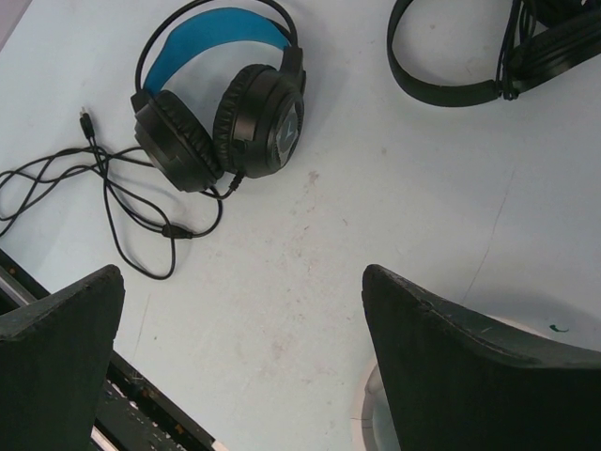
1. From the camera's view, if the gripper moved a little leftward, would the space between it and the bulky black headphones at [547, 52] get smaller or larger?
larger
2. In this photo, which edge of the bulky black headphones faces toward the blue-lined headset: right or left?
left
